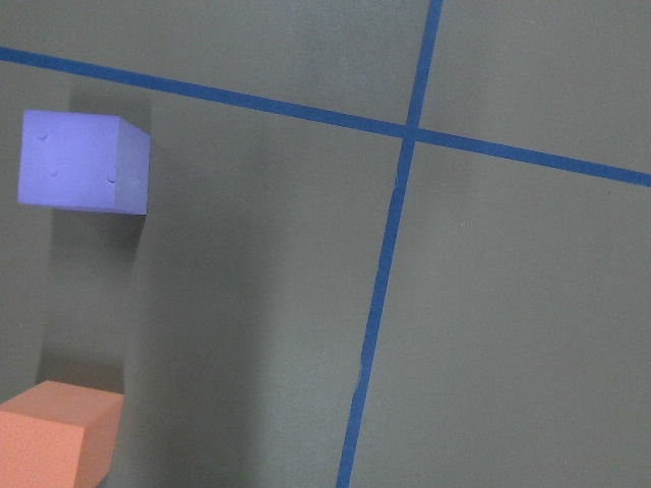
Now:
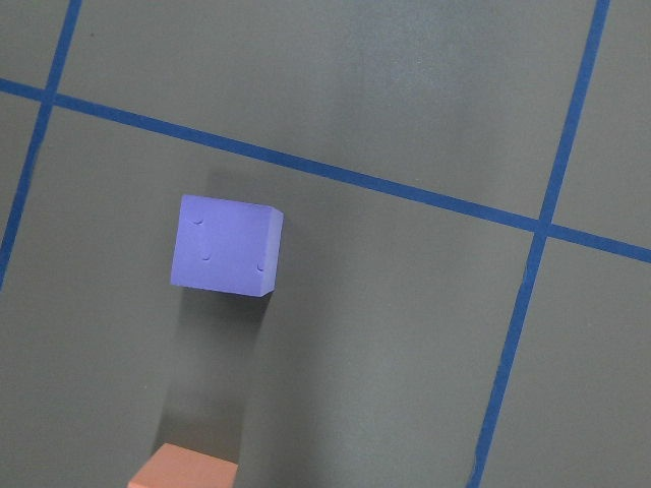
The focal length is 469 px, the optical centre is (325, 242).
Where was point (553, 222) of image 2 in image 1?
[420, 126]
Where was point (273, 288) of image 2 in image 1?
[144, 211]
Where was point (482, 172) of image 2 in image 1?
[347, 82]
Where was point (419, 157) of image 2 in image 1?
[284, 70]
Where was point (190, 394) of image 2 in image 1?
[69, 329]
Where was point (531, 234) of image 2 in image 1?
[399, 140]
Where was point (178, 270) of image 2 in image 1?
[25, 188]
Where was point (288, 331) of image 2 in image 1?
[165, 256]
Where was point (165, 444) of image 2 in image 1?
[44, 382]
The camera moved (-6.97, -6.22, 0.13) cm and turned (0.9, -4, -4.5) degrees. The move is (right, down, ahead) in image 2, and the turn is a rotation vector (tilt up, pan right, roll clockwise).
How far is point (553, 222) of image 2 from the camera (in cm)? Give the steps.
Match in image 1: (420, 126)
Lens distortion: small
With the camera's turn undone = (420, 126) rotated by (-0.9, 4, 4.5) degrees = (463, 141)
Disparity in x = 463 - 553 = -90 px
Pixels from centre = 463 - 325 = 138 px
Depth = (focal length * move right - pixels from centre * move ahead) / disparity = (469 * (-6.97) - 138 * 0.13) / (-90) = (-3268.93 - 17.94) / (-90) = -3286.87 / (-90) = 36.5 cm
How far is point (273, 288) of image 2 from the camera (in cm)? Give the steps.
Match in image 1: (144, 211)
Lens distortion: small
With the camera's turn undone = (144, 211) rotated by (-0.9, 4, 4.5) degrees = (183, 207)
Disparity in x = 183 - 273 = -90 px
Pixels from centre = 183 - 325 = -142 px
Depth = (focal length * move right - pixels from centre * move ahead) / disparity = (469 * (-6.97) - (-142) * 0.13) / (-90) = (-3268.93 - (-18.46)) / (-90) = -3250.47 / (-90) = 36.1 cm
